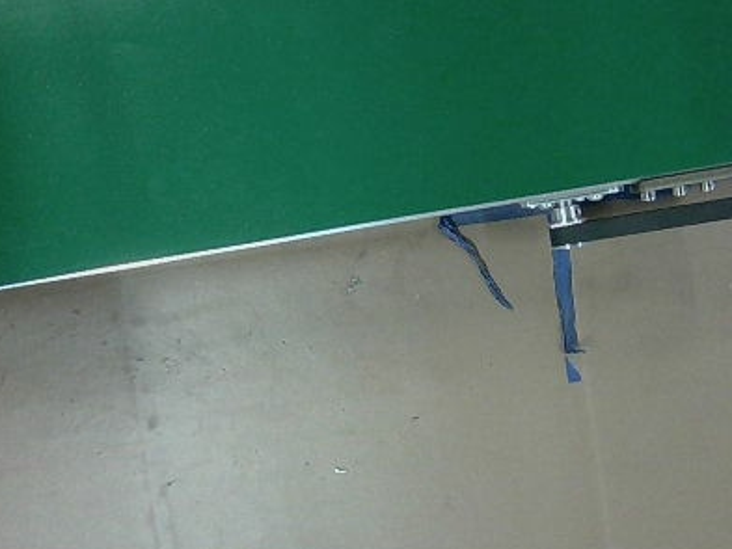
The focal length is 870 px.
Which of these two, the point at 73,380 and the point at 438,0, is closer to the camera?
the point at 438,0

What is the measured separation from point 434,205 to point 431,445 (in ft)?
0.503

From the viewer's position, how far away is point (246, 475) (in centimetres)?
50.8

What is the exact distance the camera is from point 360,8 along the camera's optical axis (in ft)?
1.366

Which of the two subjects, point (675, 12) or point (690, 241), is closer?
point (675, 12)

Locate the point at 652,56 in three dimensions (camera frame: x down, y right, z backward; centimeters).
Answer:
(-10.3, 13.5, -39.9)

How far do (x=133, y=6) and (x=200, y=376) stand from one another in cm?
20.5

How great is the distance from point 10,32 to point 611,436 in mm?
379

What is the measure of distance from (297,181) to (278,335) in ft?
0.371

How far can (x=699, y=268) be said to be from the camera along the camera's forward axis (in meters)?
0.469

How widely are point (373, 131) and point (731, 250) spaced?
0.695 feet

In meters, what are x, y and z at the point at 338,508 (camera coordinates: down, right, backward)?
(0.135, -0.016, -0.503)

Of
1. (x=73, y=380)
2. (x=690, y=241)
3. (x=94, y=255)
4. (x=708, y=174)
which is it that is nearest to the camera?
(x=708, y=174)

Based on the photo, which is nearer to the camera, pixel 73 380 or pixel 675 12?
pixel 675 12

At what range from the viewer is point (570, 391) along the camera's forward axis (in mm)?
482

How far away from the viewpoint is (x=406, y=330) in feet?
1.613

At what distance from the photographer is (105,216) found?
43.7 cm

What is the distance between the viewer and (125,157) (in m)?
0.435

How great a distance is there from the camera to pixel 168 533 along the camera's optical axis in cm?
51.6

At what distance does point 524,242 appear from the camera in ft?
1.576

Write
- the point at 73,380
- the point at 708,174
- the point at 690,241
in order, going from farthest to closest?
the point at 73,380
the point at 690,241
the point at 708,174

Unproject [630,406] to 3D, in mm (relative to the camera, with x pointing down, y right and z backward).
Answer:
(75, 149, -478)

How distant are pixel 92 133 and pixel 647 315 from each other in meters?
0.307
